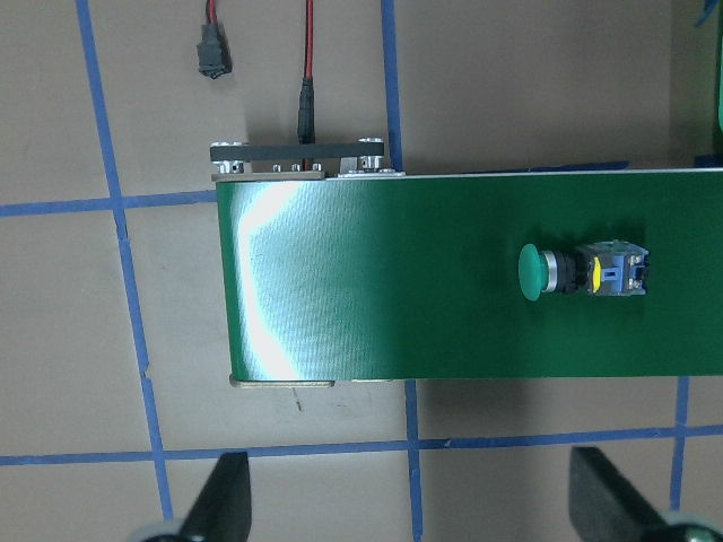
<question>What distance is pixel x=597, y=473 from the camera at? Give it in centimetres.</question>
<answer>Around 12.7 cm.</answer>
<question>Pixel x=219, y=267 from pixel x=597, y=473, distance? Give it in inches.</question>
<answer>I get 14.9 in.</answer>
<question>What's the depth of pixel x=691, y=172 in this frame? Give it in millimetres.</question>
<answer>Looks like 351 mm.</answer>
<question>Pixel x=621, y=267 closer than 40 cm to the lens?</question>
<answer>Yes</answer>
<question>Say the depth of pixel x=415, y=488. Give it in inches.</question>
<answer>About 19.4 in.</answer>
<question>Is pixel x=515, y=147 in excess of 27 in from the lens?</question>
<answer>No</answer>
